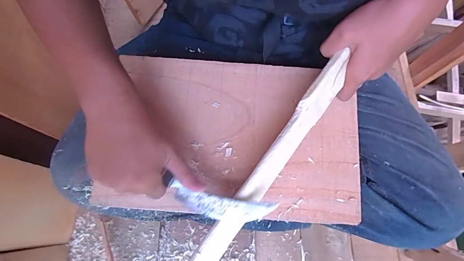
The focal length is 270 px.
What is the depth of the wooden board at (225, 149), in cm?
34.7
